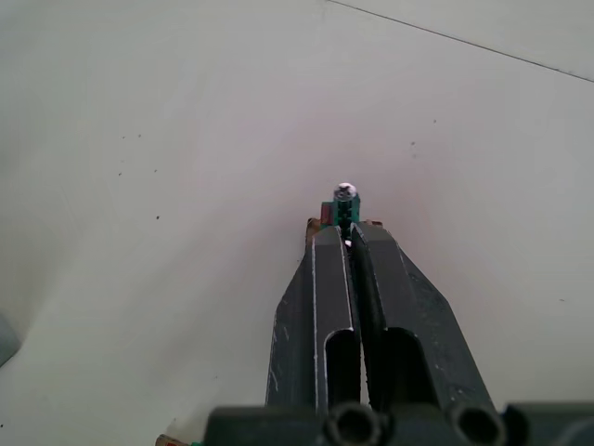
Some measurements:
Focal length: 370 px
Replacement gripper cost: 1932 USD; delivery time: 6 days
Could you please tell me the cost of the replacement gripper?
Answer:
1932 USD
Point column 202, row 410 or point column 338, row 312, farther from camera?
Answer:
point column 202, row 410
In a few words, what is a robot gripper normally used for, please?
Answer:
Grasping and holding objects
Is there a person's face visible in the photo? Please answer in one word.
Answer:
No
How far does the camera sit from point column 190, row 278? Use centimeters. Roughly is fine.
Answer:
12
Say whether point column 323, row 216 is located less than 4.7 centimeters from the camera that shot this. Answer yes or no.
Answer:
No.
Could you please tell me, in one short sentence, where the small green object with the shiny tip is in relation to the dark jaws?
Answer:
It is at the tips of the dark jaws.
